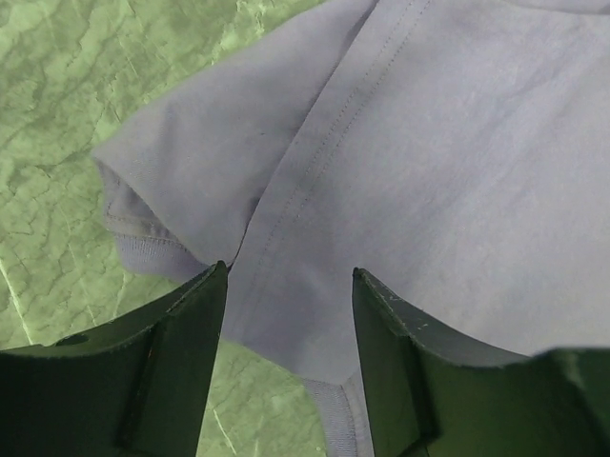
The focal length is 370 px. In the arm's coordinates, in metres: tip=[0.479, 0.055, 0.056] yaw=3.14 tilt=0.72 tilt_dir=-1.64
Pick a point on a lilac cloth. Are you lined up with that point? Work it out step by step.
Lilac cloth: pixel (416, 142)
Going straight down, the gripper lands at: (288, 257)
Offset right in the picture ≈ 0.062 m
Offset up in the picture ≈ 0.056 m
Picture right, in the arm's axes = (cos(yaw), sin(yaw)) = (cos(3.14), sin(3.14)) = (-1.000, 0.002)
Picture up, in the arm's axes = (-sin(yaw), cos(yaw)) = (-0.002, -1.000)
Move = offset right × picture right + offset up × picture up = 0.062 × (-1.000, 0.002) + 0.056 × (-0.002, -1.000) = (-0.062, -0.056) m
Target = tip + move = (0.479, 0.055) + (-0.062, -0.056) = (0.417, -0.001) m
Length of the move = √((-0.062)² + (-0.056)²) = 0.084 m
Lined up (within 0.02 m)? 0.084 ≥ 0.02, so no
